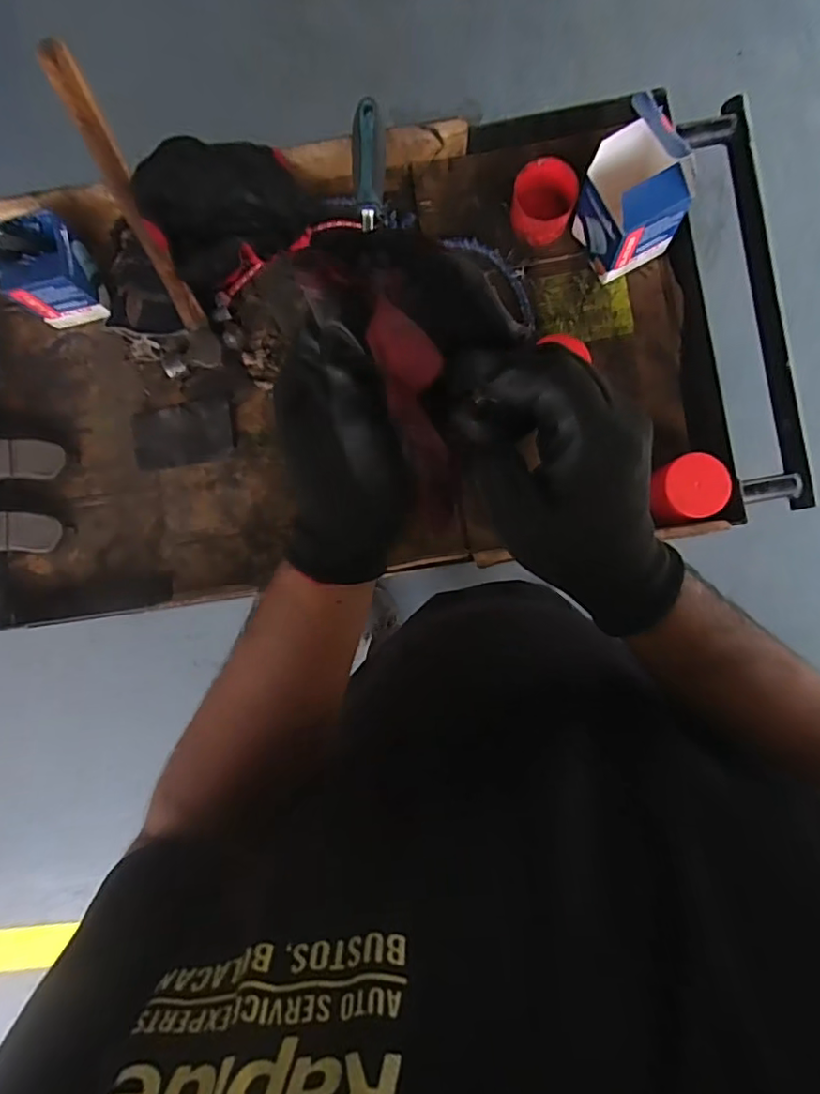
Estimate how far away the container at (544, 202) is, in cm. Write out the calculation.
Endpoints: (544, 156), (544, 247)
Actual size ≈ 9.9 cm
Apparent size = 247 − 156 = 91 px
Focal length ≈ 560 px
Depth = focal length × actual size / apparent size = 560 × 9.9 / 91 = 60.9 cm
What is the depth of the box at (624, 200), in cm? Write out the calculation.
Endpoints: (682, 138), (602, 284)
Actual size ≈ 16.2 cm
Apparent size = √((682 − 602)² + (284 − 138)²) = 166 px
Depth = focal length × actual size / apparent size = 560 × 16.2 / 166 = 54.7 cm
